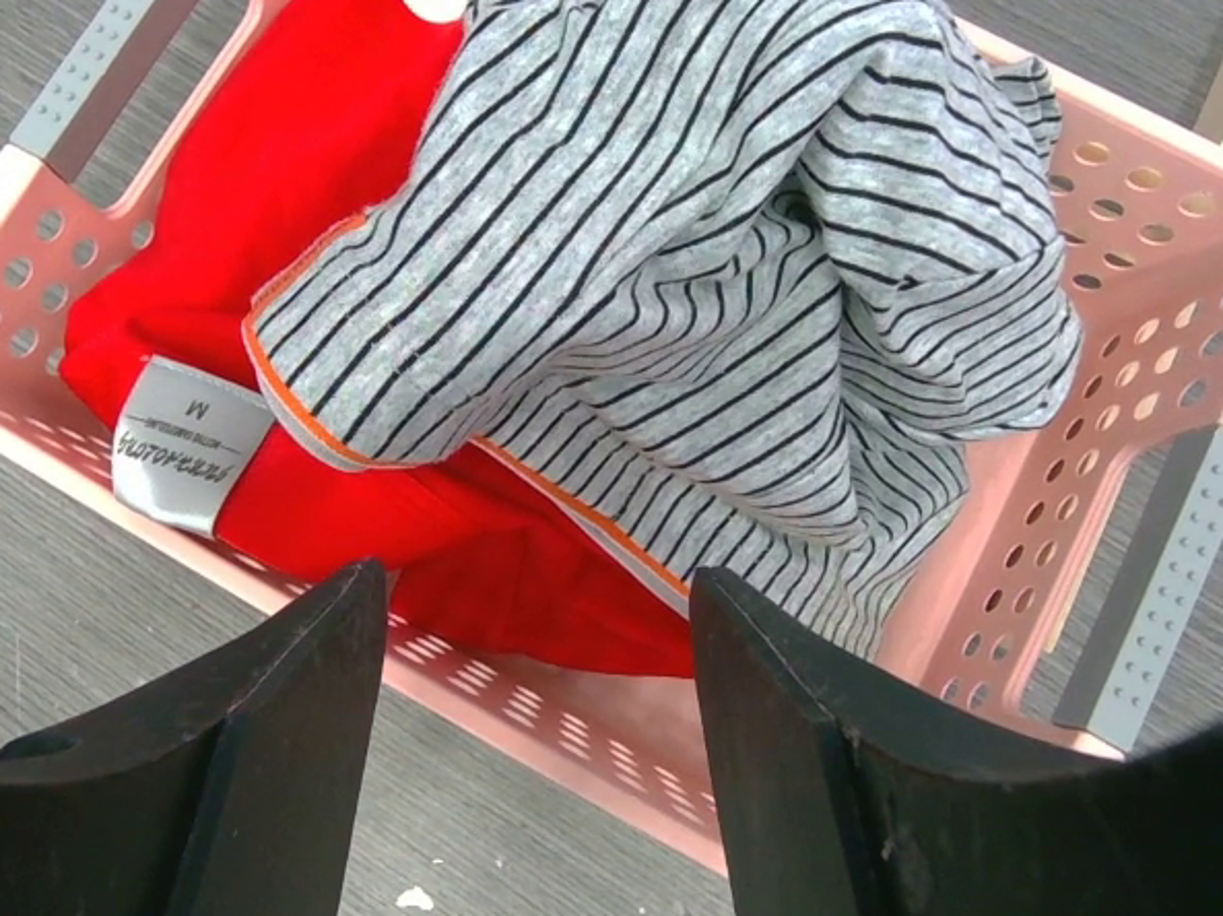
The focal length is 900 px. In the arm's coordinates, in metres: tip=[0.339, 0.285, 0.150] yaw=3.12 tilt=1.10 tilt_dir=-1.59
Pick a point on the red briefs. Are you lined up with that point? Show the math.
Red briefs: at (254, 178)
Spot straight below the gripper: (538, 623)
Offset right in the picture ≈ -0.072 m
Offset up in the picture ≈ 0.110 m
Picture right, in the arm's axes = (cos(yaw), sin(yaw)) = (cos(3.12), sin(3.12)) = (-1.000, 0.022)
Picture up, in the arm's axes = (-sin(yaw), cos(yaw)) = (-0.022, -1.000)
Move = offset right × picture right + offset up × picture up = -0.072 × (-1.000, 0.022) + 0.110 × (-0.022, -1.000) = (0.070, -0.112) m
New position = tip + move = (0.339, 0.285) + (0.070, -0.112) = (0.409, 0.173) m
Length of the move = √(0.070² + (-0.112)²) = 0.132 m
Lined up (within 0.02 m)? 0.132 ≥ 0.02, so no
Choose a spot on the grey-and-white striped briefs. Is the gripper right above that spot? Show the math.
Grey-and-white striped briefs: at (720, 260)
Spot straight below the gripper: (538, 623)
Offset right in the picture ≈ 0.033 m
Offset up in the picture ≈ 0.057 m
Picture right, in the arm's axes = (cos(yaw), sin(yaw)) = (cos(3.12), sin(3.12)) = (-1.000, 0.022)
Picture up, in the arm's axes = (-sin(yaw), cos(yaw)) = (-0.022, -1.000)
Move = offset right × picture right + offset up × picture up = 0.033 × (-1.000, 0.022) + 0.057 × (-0.022, -1.000) = (-0.034, -0.056) m
New position = tip + move = (0.339, 0.285) + (-0.034, -0.056) = (0.305, 0.229) m
Length of the move = √((-0.034)² + (-0.056)²) = 0.066 m
Lined up (within 0.02 m)? 0.066 ≥ 0.02, so no
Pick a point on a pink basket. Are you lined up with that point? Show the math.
Pink basket: at (1203, 281)
Spot straight below the gripper: (538, 623)
Offset right in the picture ≈ 0.180 m
Offset up in the picture ≈ 0.090 m
Picture right, in the arm's axes = (cos(yaw), sin(yaw)) = (cos(3.12), sin(3.12)) = (-1.000, 0.022)
Picture up, in the arm's axes = (-sin(yaw), cos(yaw)) = (-0.022, -1.000)
Move = offset right × picture right + offset up × picture up = 0.180 × (-1.000, 0.022) + 0.090 × (-0.022, -1.000) = (-0.182, -0.086) m
New position = tip + move = (0.339, 0.285) + (-0.182, -0.086) = (0.157, 0.199) m
Length of the move = √((-0.182)² + (-0.086)²) = 0.201 m
Lined up (within 0.02 m)? 0.201 ≥ 0.02, so no
